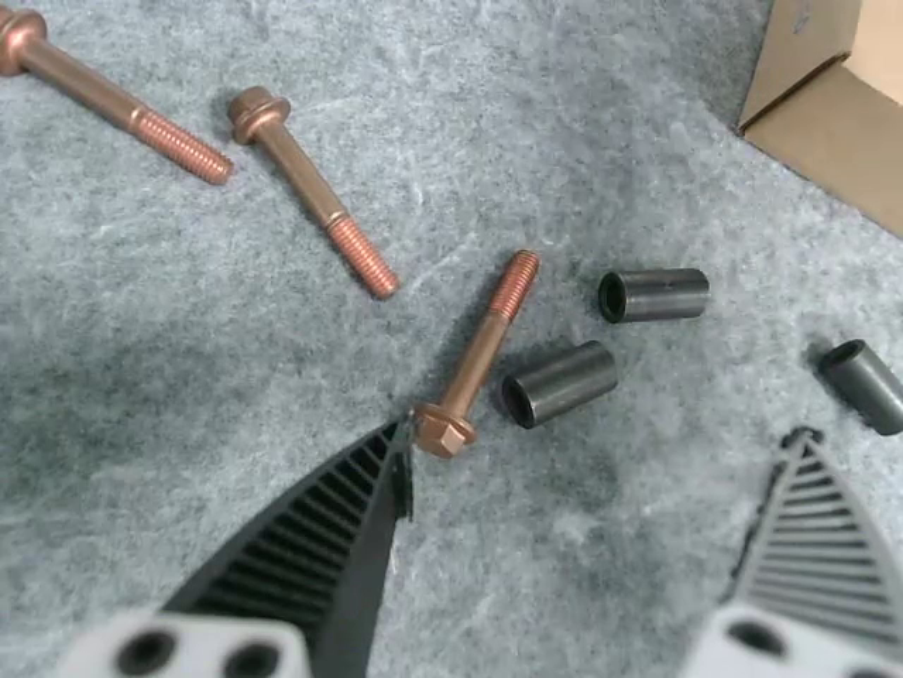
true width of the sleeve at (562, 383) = 17 mm
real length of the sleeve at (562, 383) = 38 mm
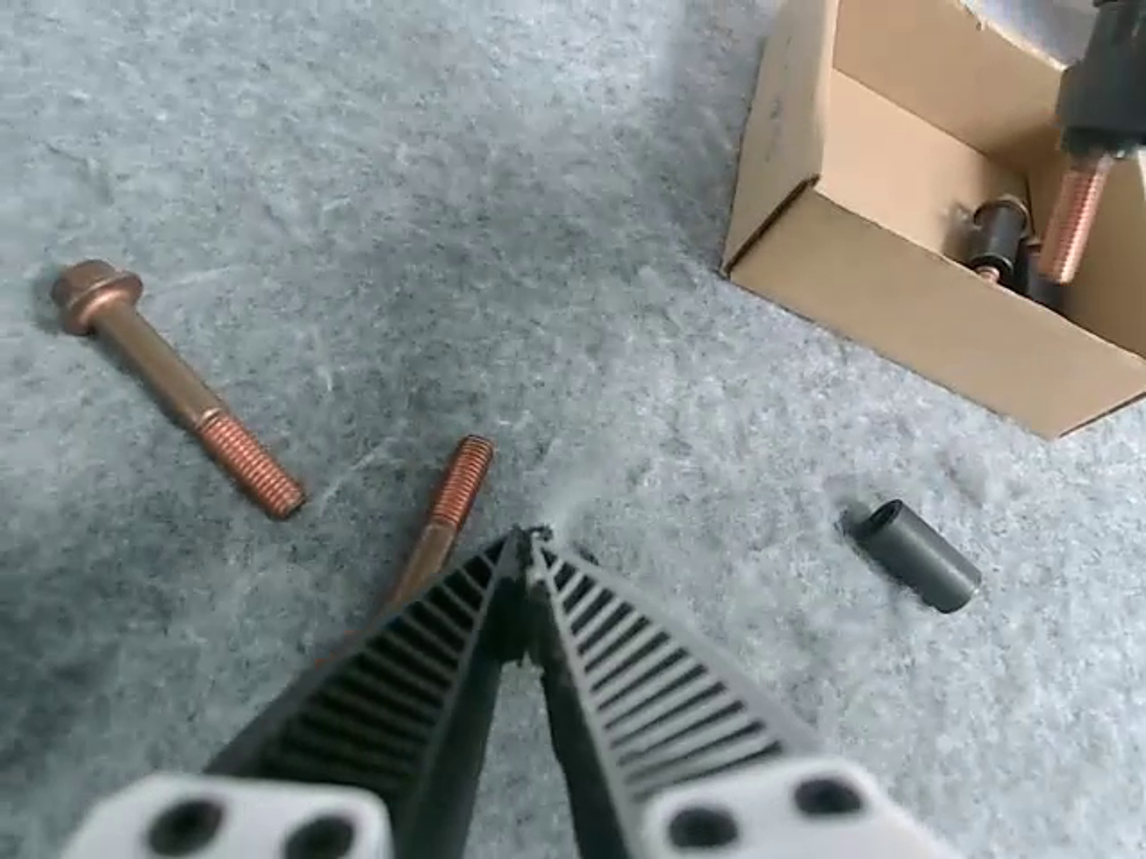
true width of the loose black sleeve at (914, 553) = 18 mm
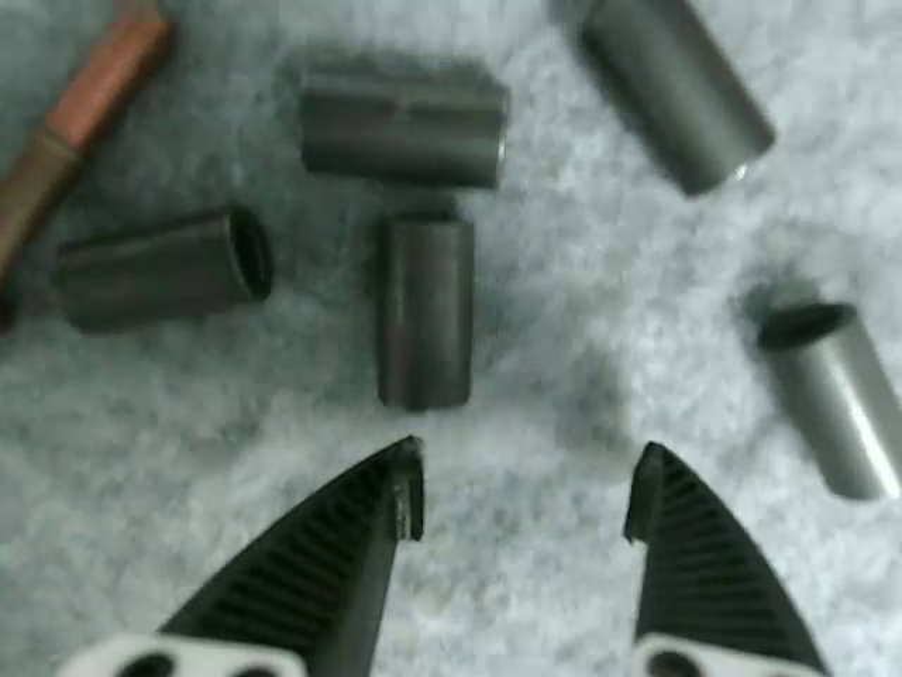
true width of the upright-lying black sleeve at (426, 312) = 18 mm
